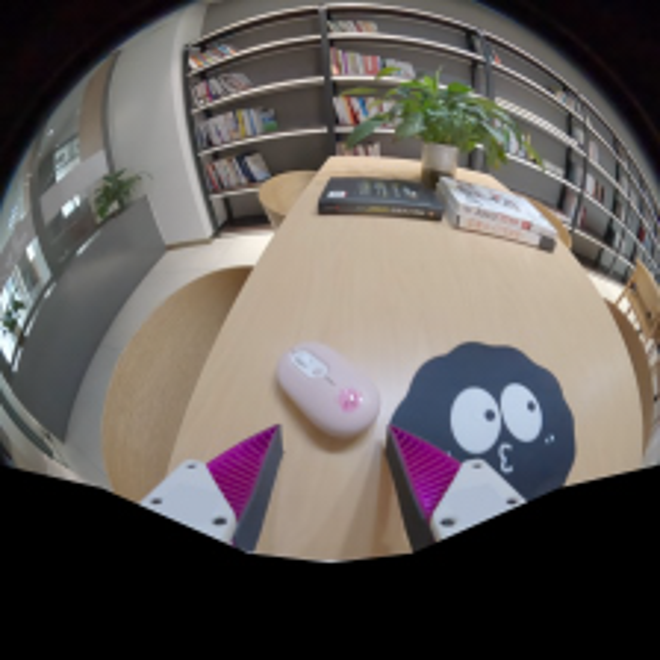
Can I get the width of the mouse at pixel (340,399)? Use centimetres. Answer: Maybe 6 centimetres.
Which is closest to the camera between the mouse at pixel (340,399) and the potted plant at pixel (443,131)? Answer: The nearer one is the mouse.
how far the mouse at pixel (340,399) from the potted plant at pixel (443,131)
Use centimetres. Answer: My estimate is 59 centimetres.
